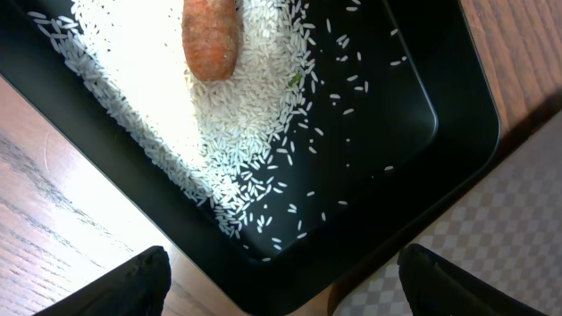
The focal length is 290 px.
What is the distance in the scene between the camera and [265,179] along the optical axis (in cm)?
18.7

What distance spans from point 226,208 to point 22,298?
0.438 feet

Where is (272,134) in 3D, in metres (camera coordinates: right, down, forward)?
(-0.006, -0.015, 0.180)

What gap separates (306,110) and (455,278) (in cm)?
12.9

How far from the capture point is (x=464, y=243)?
245 mm

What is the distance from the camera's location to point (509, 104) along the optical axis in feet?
0.724

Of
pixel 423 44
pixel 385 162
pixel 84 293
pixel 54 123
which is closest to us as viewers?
pixel 84 293

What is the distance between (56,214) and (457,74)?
0.248 m

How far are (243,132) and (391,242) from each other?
0.475 ft

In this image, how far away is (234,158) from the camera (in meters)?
0.179

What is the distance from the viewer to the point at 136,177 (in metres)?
0.145

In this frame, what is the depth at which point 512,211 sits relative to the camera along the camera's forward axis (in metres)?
0.248

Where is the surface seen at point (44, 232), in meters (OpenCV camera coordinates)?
(-0.138, 0.044, 0.168)

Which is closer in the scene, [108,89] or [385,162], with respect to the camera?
[108,89]

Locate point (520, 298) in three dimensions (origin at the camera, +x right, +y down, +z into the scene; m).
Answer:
(0.237, 0.140, 0.283)

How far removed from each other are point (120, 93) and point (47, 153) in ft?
0.174

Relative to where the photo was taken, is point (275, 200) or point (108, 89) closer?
point (108, 89)

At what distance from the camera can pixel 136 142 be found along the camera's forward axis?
16.1 centimetres

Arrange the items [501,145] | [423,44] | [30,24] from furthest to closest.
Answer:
[501,145], [423,44], [30,24]

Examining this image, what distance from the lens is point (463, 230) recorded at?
0.791ft

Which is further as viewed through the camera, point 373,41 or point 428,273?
point 373,41

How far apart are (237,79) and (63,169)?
10.9cm

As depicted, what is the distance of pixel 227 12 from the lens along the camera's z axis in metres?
0.133
